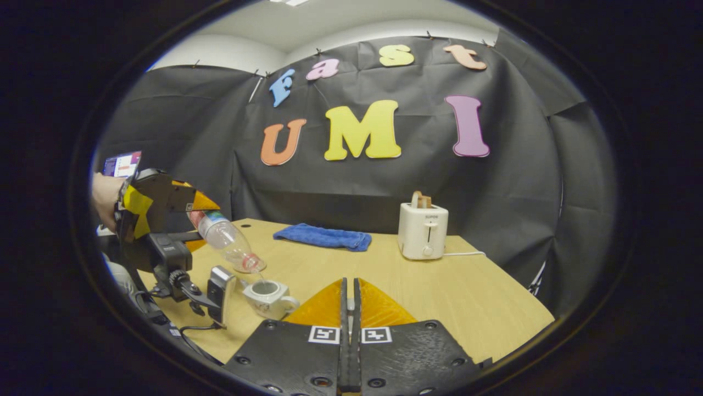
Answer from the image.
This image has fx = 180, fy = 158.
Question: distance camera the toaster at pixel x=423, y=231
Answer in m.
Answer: It's 0.436 m away.

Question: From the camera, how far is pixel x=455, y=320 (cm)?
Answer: The depth is 18.2 cm.

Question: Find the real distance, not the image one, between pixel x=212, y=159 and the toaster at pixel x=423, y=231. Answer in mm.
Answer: That's roughly 1278 mm.

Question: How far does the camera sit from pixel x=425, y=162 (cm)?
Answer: The depth is 60.4 cm.

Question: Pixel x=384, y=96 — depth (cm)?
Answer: Around 65.2 cm.

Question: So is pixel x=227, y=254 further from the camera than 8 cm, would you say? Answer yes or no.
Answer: Yes.

